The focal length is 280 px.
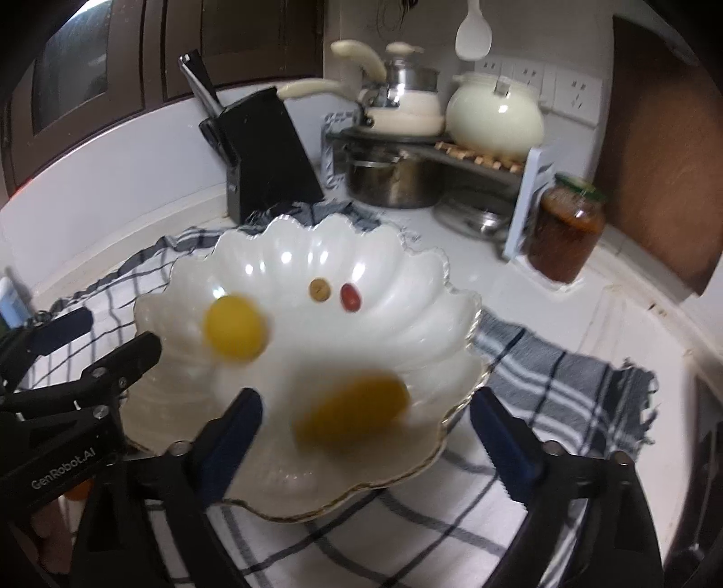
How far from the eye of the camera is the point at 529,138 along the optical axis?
29.1cm

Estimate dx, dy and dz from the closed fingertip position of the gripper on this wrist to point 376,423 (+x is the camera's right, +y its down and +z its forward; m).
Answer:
(0.006, 0.038, 0.047)

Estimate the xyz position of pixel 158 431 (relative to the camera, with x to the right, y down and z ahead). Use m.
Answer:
(-0.137, 0.080, 0.135)

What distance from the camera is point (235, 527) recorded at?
0.13 m

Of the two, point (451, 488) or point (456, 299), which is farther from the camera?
point (456, 299)

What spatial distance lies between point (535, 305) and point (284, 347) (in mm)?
296

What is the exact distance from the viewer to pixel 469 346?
0.584 feet

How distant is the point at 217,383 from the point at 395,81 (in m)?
0.49

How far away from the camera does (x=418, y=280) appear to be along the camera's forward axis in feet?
0.82

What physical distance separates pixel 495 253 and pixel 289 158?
0.36 meters

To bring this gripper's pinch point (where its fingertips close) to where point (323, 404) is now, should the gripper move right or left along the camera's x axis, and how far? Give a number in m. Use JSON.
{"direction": "left", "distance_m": 0.033}

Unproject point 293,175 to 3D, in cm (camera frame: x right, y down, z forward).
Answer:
(-12.3, -23.0, 42.3)

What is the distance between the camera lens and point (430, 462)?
10.9 centimetres

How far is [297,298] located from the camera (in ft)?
0.94

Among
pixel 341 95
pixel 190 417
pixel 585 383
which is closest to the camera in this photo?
pixel 190 417

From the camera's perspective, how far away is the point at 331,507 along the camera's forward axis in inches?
3.85

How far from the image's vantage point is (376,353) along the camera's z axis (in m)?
0.24

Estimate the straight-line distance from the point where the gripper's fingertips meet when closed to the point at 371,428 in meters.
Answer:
0.06

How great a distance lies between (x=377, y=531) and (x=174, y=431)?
152 mm

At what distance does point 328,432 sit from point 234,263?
20.2 centimetres

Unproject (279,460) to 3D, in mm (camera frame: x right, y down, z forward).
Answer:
(-58, 101, 164)

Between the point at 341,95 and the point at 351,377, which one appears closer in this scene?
the point at 351,377

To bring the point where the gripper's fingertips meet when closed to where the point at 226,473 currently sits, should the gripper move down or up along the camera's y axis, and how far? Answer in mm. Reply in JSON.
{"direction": "down", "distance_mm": 18}

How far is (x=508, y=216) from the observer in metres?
0.38

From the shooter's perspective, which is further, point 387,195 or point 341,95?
point 387,195

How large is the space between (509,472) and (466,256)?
34.7cm

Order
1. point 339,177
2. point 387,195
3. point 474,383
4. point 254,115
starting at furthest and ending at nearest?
1. point 339,177
2. point 387,195
3. point 254,115
4. point 474,383
